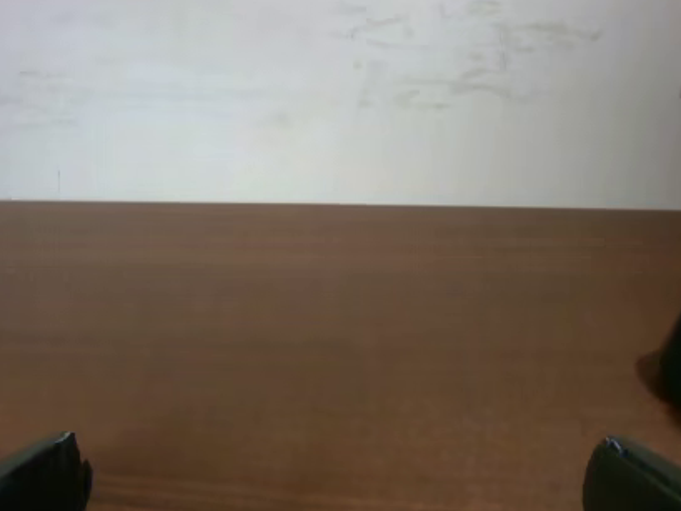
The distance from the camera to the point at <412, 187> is 62 centimetres.
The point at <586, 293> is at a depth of 46 centimetres.
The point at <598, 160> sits 60 centimetres from the camera.
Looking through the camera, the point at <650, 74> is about 55 centimetres away.
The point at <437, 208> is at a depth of 62 centimetres.
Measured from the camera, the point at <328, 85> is 57 centimetres away.
